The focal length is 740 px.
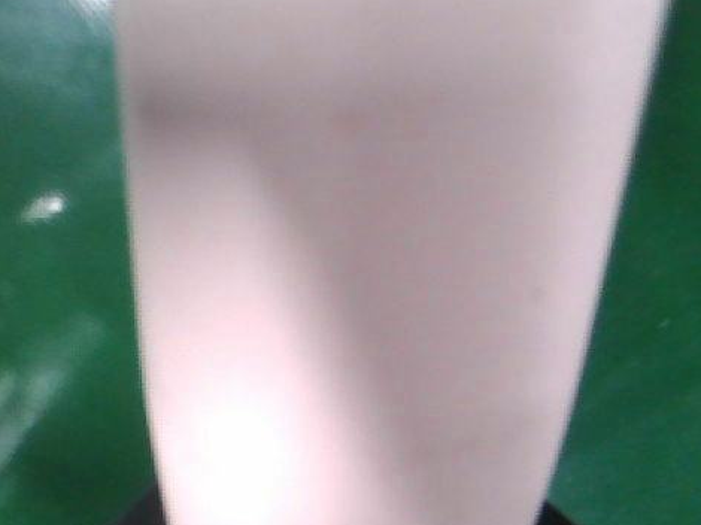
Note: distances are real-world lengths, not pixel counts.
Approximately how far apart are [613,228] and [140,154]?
0.080 metres

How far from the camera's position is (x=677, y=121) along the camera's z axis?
0.119 m

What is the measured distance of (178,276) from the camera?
75mm

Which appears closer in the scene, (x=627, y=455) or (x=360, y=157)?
(x=360, y=157)

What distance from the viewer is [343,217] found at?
0.210 ft

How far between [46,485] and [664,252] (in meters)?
0.122

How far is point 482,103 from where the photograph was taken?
0.206 feet

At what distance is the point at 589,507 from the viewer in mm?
149

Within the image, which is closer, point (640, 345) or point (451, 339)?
point (451, 339)

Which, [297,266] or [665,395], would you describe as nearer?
[297,266]

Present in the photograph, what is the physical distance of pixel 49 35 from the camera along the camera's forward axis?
0.110 meters

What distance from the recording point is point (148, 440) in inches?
5.50

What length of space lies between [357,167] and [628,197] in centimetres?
7.7

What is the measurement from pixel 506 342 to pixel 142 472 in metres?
0.098

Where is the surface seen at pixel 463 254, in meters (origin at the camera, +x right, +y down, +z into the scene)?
(0.010, -0.001, 0.065)

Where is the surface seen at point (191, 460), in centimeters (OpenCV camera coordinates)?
(-2.1, 2.6, 9.5)

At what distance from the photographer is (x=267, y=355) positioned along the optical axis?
0.072 m

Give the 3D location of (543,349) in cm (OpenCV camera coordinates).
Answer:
(1.9, 0.9, 7.5)

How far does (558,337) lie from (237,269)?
0.035 meters

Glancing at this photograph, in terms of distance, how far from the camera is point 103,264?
0.412 feet

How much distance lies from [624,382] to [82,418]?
3.98 inches
